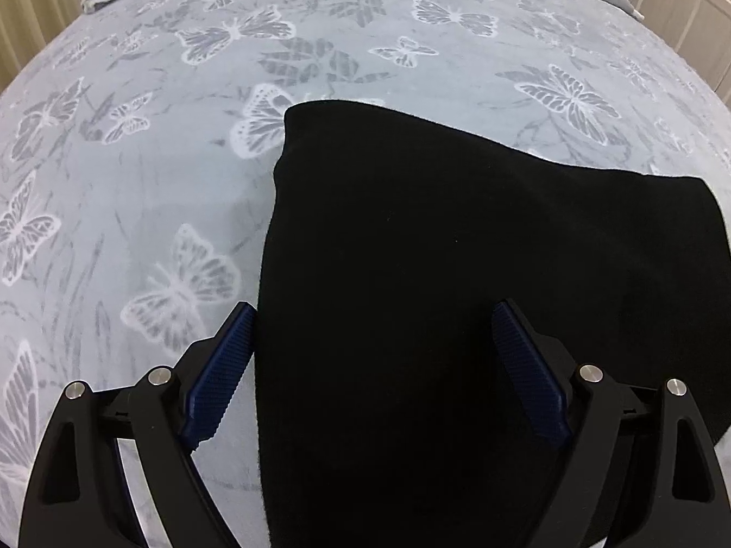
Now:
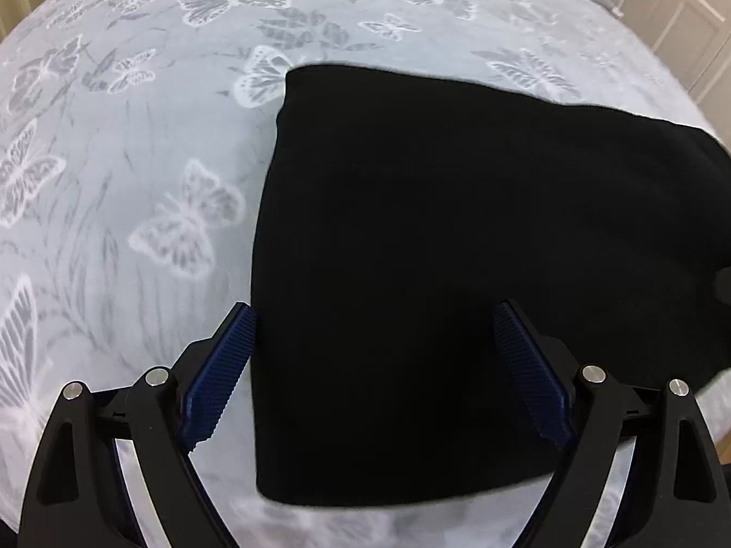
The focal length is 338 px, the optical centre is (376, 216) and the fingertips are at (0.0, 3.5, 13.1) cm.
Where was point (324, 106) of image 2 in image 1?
[324, 154]
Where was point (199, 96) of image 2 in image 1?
[193, 146]
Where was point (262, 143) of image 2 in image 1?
[258, 202]
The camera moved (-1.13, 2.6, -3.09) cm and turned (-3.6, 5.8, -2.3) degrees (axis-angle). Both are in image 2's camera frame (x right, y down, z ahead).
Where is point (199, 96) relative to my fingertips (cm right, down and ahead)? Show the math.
In image 1: (193, 146)
Lens distortion: too large to triangulate
Depth by eye ≈ 23.1 cm
Right of the camera ≈ -14.2 cm
Down from the camera ≈ -9.7 cm
Offset = (right, down, depth) - fingertips = (-14.2, -9.7, 23.1) - (0.0, 3.5, 13.1) = (-14.2, -13.2, 10.0) cm
Is that point where the fingertips would close? no
